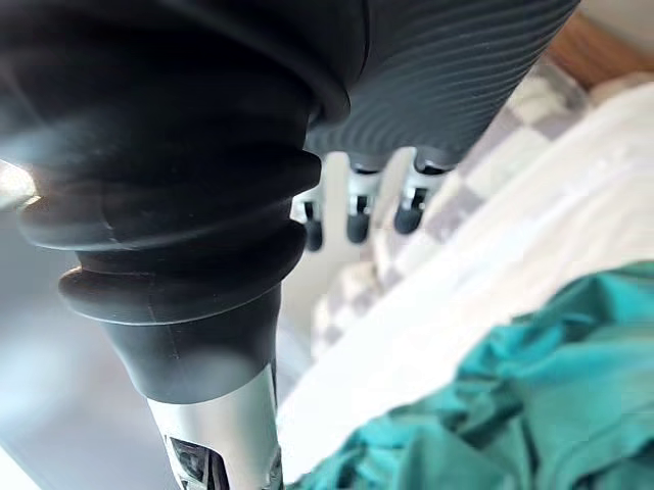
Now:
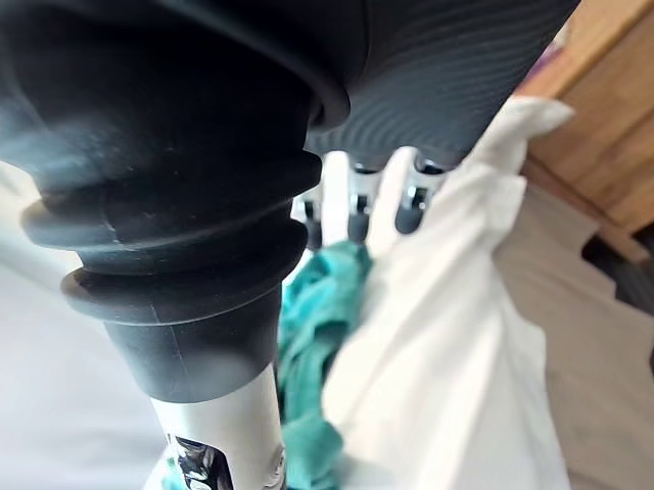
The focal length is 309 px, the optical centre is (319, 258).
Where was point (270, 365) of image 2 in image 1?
on the gripper
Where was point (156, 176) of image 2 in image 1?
on the gripper
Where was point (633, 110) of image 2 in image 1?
out of view
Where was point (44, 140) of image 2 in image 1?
on the gripper
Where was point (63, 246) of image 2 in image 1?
on the gripper
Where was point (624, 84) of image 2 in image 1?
out of view
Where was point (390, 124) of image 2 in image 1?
on the gripper
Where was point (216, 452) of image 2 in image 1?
on the gripper
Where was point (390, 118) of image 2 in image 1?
on the gripper
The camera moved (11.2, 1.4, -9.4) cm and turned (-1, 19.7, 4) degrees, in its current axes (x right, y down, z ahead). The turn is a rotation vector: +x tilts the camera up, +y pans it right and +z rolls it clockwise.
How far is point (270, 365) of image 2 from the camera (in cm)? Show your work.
Same point in image 1: it moves with the camera, so can't triangulate
Estimated depth ≈ 7.5 cm
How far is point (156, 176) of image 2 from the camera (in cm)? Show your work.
Same point in image 1: it moves with the camera, so can't triangulate
Estimated depth ≈ 4.7 cm
